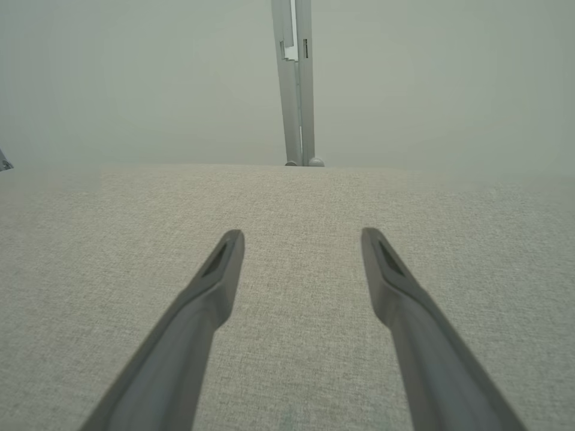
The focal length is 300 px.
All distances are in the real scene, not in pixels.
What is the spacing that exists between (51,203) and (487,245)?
1.570ft

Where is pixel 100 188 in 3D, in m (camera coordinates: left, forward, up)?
(0.241, 0.379, 0.034)

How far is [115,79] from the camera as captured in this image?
0.655 metres

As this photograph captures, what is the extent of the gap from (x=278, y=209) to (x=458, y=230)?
0.556 feet

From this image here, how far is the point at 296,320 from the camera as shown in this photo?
0.199 meters

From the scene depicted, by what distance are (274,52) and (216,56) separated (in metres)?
0.118

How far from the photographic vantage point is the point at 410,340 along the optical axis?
0.070 metres

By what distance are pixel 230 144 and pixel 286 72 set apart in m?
0.211

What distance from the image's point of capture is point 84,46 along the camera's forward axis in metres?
0.628

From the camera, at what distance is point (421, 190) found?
32.2cm

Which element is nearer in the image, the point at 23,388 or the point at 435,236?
the point at 23,388

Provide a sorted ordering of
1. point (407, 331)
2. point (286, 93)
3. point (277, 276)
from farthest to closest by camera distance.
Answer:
1. point (286, 93)
2. point (277, 276)
3. point (407, 331)

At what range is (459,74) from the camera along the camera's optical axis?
1.663 ft

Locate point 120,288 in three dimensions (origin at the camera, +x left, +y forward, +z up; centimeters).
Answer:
(13.6, 23.9, -6.0)

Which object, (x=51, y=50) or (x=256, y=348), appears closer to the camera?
(x=256, y=348)

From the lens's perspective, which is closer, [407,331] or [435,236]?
[407,331]

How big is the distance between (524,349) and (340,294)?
0.115 meters

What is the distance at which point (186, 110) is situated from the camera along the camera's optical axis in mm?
661

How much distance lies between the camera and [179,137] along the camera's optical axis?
70.6cm

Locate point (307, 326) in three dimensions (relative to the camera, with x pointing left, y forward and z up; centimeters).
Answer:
(-1.3, 19.4, -7.4)

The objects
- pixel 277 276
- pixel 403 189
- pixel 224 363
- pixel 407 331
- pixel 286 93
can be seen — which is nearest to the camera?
pixel 407 331

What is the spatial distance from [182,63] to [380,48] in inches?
15.44

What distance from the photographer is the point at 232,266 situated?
9.3 cm
